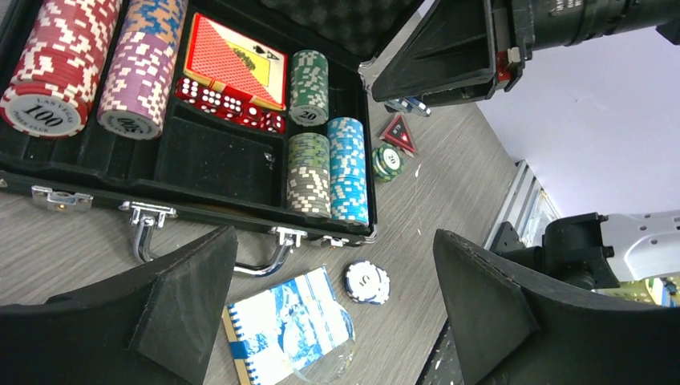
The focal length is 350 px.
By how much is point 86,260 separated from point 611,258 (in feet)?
1.580

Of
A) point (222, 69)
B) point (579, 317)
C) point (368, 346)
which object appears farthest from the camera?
point (368, 346)

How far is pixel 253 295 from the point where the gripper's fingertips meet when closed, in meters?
0.138

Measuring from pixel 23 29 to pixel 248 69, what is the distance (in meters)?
0.153

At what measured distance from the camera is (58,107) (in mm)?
206

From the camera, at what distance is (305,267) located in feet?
1.043

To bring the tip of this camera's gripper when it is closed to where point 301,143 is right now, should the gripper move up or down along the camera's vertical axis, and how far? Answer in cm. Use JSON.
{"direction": "up", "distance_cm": 6.3}

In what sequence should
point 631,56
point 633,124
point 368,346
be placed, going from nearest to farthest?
point 368,346 → point 631,56 → point 633,124

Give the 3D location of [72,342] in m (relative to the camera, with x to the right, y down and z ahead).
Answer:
(-0.046, 0.026, 0.059)

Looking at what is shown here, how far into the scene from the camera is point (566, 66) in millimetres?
579

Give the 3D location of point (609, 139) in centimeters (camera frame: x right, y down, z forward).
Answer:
(47.6, -9.5, 60.5)

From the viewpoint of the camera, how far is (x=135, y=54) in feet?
0.777

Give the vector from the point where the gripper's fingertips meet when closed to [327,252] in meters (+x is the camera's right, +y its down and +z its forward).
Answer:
(-0.009, 0.040, 0.189)

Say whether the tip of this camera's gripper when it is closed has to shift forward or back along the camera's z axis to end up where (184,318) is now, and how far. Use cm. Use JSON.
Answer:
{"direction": "back", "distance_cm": 5.0}

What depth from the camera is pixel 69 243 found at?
0.218m

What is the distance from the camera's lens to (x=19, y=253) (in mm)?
202

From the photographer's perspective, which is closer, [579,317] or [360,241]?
[579,317]

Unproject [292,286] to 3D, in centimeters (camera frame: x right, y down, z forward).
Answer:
(-3.9, 7.6, 27.9)

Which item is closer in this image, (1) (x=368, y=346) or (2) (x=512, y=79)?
(2) (x=512, y=79)

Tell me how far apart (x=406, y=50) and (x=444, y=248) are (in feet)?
0.519

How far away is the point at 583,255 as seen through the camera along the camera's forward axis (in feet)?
1.269

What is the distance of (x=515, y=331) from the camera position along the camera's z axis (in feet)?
0.265

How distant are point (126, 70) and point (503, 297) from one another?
25.8 cm

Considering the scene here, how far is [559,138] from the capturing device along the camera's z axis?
0.648m

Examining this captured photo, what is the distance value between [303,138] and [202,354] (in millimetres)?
223

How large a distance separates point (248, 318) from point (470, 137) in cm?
49.8
